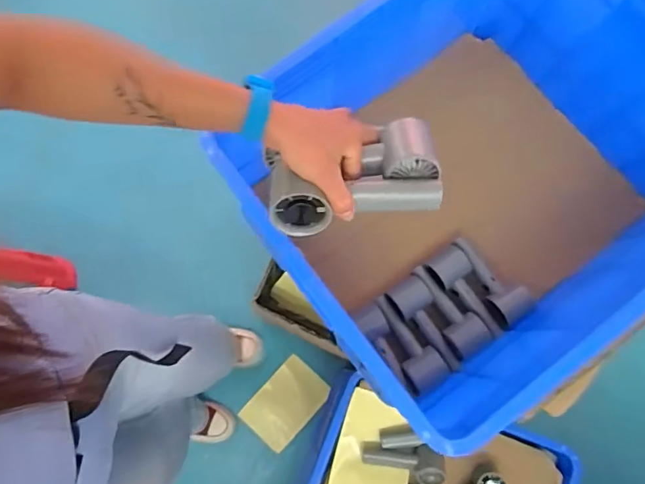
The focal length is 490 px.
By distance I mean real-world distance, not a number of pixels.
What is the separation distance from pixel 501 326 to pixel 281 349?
68.4 cm

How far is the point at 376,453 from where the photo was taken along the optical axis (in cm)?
99.0

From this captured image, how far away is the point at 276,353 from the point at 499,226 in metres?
0.727

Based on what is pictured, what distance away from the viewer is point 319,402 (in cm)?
128.5

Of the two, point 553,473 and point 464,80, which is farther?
point 553,473

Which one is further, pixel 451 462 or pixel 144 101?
pixel 451 462

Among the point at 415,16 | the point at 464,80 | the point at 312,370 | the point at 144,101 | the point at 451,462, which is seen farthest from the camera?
the point at 312,370

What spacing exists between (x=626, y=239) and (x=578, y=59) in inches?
12.18

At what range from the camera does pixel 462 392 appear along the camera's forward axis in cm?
68.6

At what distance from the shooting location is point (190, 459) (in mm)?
1340

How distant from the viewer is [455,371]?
764mm

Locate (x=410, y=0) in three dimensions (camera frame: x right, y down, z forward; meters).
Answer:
(0.117, -0.326, 0.669)

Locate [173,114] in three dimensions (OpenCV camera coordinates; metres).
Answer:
(-0.122, -0.103, 0.392)

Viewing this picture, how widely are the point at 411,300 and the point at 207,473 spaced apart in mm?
867

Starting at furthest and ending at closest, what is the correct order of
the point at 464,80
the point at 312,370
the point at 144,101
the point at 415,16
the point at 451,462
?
the point at 312,370 → the point at 451,462 → the point at 464,80 → the point at 415,16 → the point at 144,101

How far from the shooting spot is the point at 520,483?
0.982m

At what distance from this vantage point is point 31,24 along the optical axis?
0.325 metres

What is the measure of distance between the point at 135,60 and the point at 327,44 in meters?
0.333

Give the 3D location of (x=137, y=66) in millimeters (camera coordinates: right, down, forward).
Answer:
(-139, -131, 359)

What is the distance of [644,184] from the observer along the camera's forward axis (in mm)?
861

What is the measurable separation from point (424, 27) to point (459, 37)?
0.162 meters

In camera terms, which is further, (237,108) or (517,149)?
(517,149)

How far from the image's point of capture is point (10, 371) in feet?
0.714
